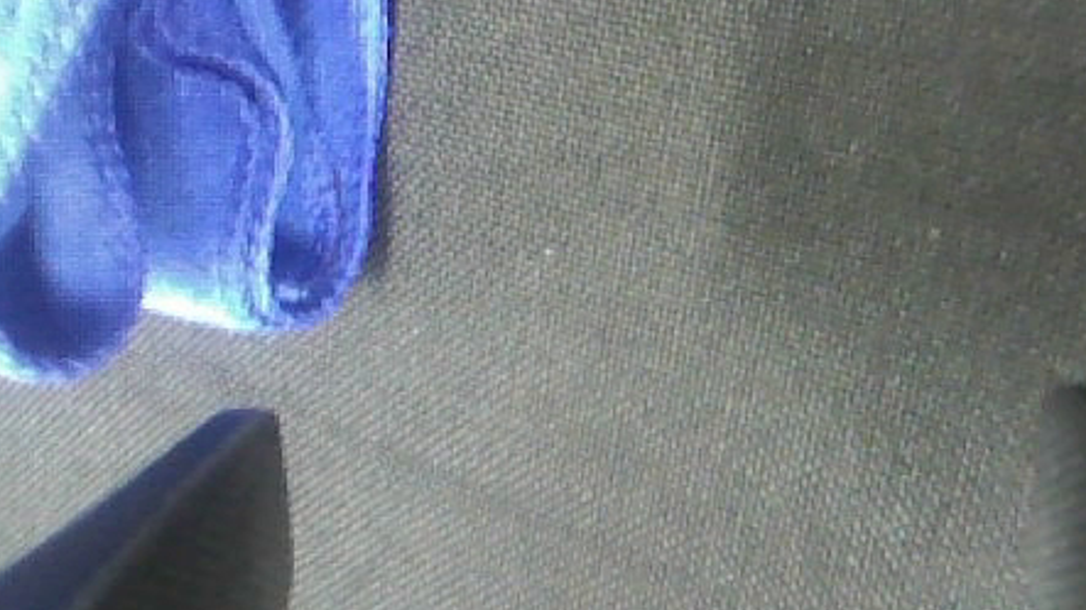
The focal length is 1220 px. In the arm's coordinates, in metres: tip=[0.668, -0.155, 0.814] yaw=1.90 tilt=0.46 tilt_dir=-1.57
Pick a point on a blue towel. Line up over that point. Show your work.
Blue towel: at (165, 91)
Spot straight below the gripper: (825, 304)
Error right in the picture ≈ -0.090 m
Error up in the picture ≈ 0.030 m
Picture right, in the arm's axes = (cos(yaw), sin(yaw)) = (cos(1.90), sin(1.90)) = (-0.323, 0.946)
Picture up, in the arm's axes = (-sin(yaw), cos(yaw)) = (-0.946, -0.323)
Move = error right × picture right + error up × picture up = -0.090 × (-0.323, 0.946) + 0.030 × (-0.946, -0.323) = (0.001, -0.095) m
Goal = tip + move = (0.668, -0.155) + (0.001, -0.095) = (0.669, -0.250) m
Distance to move = √(0.001² + (-0.095)²) = 0.095 m
Already lined up (within 0.02 m)? 0.095 ≥ 0.02, so no
